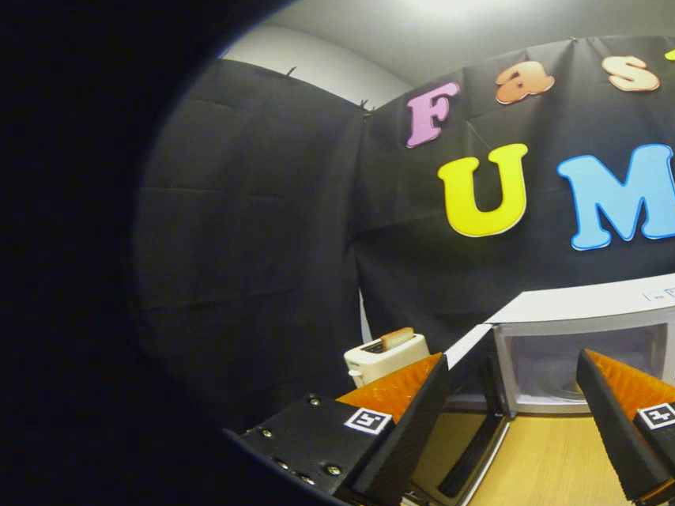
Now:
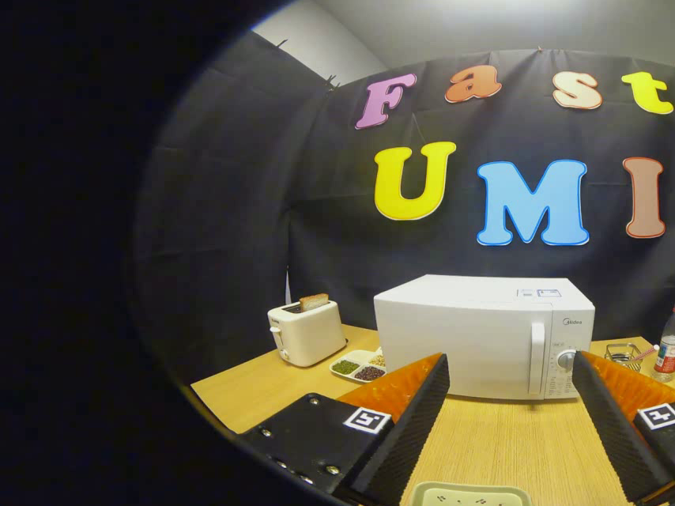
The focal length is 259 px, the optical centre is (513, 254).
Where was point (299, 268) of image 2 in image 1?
[375, 303]
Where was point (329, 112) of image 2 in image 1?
[374, 135]
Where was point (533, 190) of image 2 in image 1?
[623, 182]
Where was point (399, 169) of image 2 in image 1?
[469, 181]
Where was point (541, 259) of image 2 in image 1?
[645, 256]
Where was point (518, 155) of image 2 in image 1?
[596, 147]
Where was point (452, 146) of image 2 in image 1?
[523, 148]
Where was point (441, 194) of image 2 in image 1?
[523, 201]
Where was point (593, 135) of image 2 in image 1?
[664, 116]
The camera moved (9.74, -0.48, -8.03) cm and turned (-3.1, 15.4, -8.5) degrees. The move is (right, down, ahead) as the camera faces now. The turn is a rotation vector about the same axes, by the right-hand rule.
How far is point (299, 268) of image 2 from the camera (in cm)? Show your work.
Match in image 1: (375, 303)
Lens distortion: too large to triangulate
Estimated depth ≈ 81.5 cm
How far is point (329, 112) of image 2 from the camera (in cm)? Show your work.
Match in image 1: (374, 135)
Lens distortion: too large to triangulate
Estimated depth ≈ 81.4 cm
